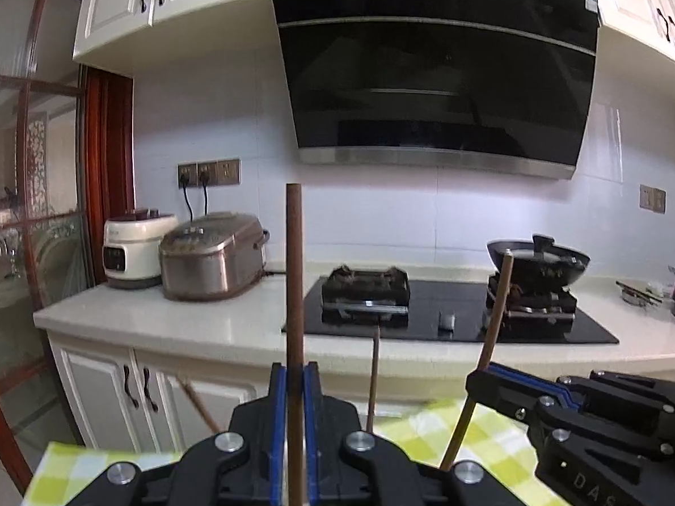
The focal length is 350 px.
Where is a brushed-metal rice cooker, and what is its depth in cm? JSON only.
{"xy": [212, 258], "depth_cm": 88.0}
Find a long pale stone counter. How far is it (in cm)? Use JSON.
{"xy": [161, 317], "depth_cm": 82.2}
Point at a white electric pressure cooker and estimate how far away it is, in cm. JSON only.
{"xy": [132, 252], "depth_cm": 99.6}
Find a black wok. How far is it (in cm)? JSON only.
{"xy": [538, 258], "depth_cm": 68.7}
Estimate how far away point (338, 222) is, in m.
1.150
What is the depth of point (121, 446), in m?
0.925
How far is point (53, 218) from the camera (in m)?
1.067
